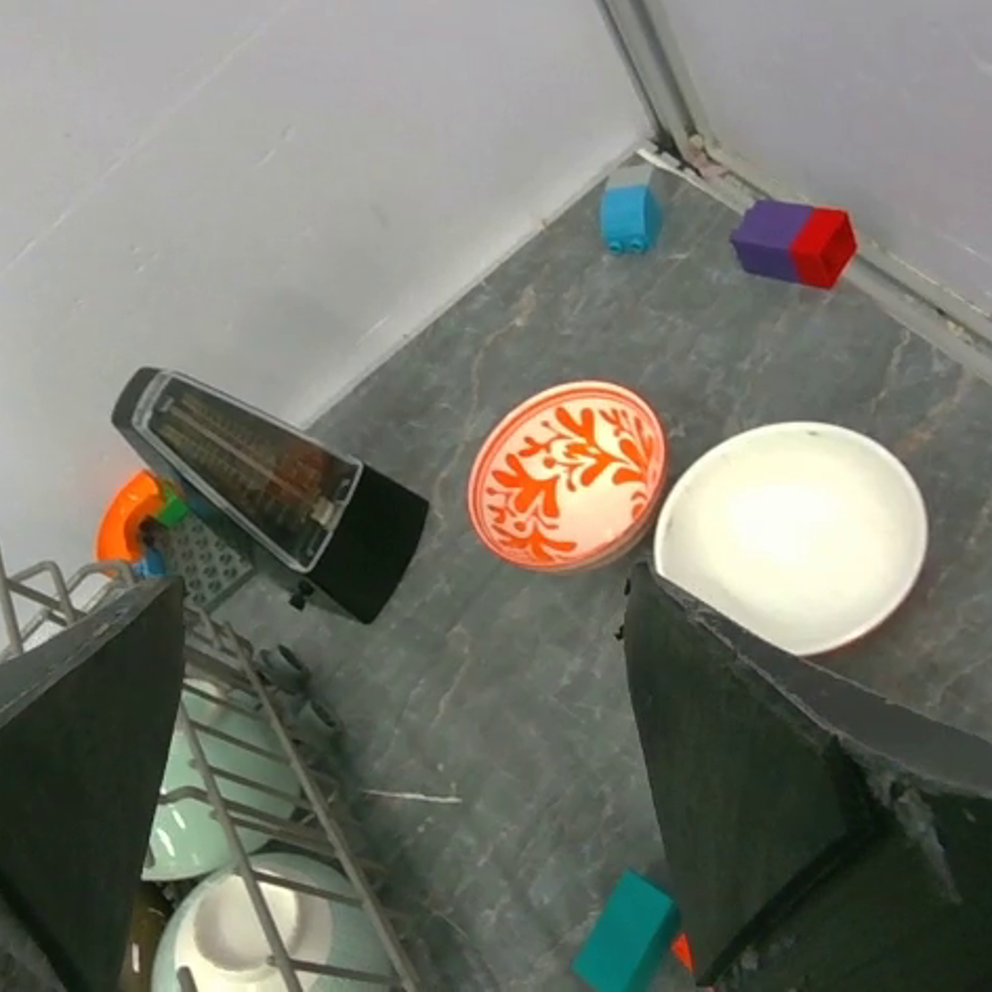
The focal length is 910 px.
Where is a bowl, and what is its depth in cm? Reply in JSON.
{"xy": [793, 518], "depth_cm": 42.8}
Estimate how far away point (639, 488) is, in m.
0.504
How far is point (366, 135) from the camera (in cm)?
61.7
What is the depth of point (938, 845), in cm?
6.1
